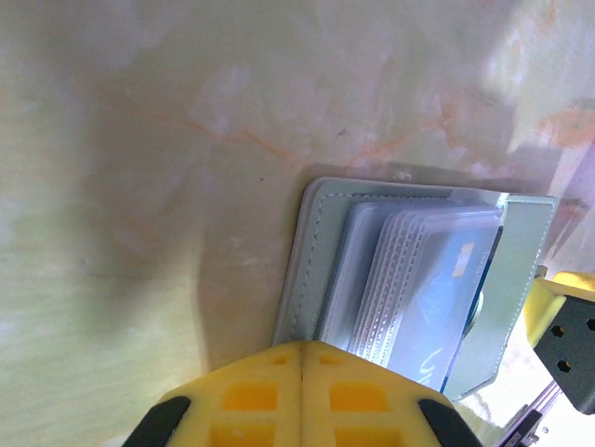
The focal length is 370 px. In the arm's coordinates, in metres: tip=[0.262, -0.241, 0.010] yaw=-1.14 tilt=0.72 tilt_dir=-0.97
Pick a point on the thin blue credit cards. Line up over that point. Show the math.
Thin blue credit cards: at (446, 279)
Spot straight below the gripper: (301, 337)
Gap right in the picture ≈ 0.042 m
Gap up in the picture ≈ 0.008 m
Picture right, in the arm's axes = (cos(yaw), sin(yaw)) = (cos(-1.14), sin(-1.14)) = (0.418, -0.909)
Picture up, in the arm's axes = (-sin(yaw), cos(yaw)) = (0.909, 0.418)
Move = gap right × picture right + gap up × picture up = 0.042 × (0.418, -0.909) + 0.008 × (0.909, 0.418) = (0.025, -0.035) m
Target = tip + move = (0.262, -0.241) + (0.025, -0.035) = (0.287, -0.276) m
Length of the move = √(0.025² + (-0.035)²) = 0.043 m
Lined up before the move (within 0.02 m)? 0.043 ≥ 0.02, so no
